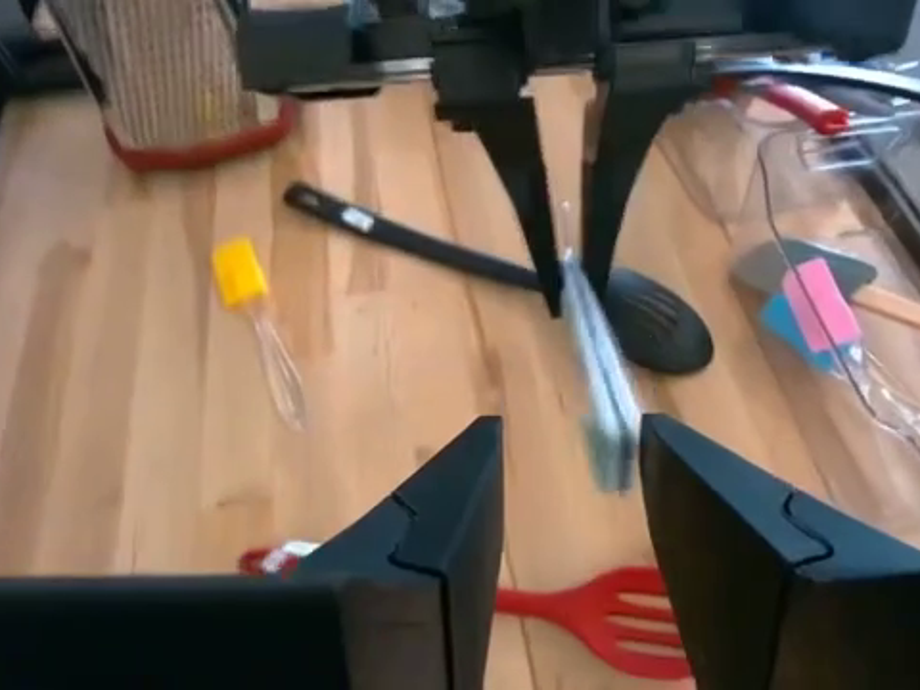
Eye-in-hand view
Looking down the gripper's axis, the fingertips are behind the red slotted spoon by seven inches.
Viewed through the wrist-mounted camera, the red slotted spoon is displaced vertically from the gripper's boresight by eight inches down.
